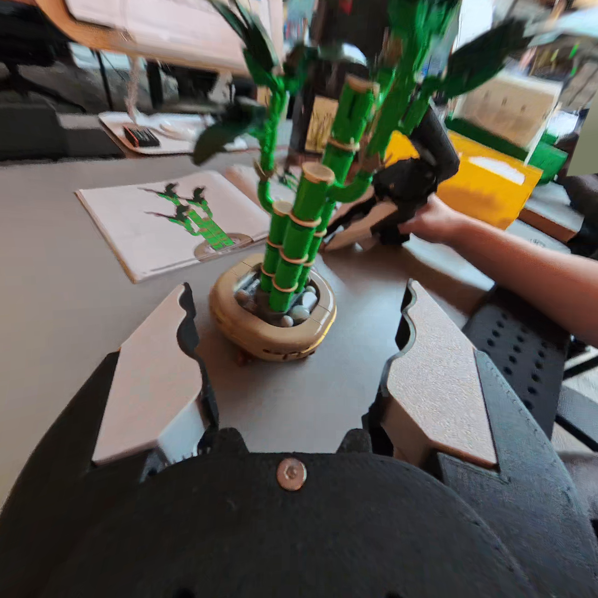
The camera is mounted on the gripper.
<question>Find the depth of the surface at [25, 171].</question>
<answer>30.8 cm</answer>
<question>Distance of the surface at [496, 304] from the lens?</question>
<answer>32.3 cm</answer>
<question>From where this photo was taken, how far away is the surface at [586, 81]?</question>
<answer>408.5 cm</answer>
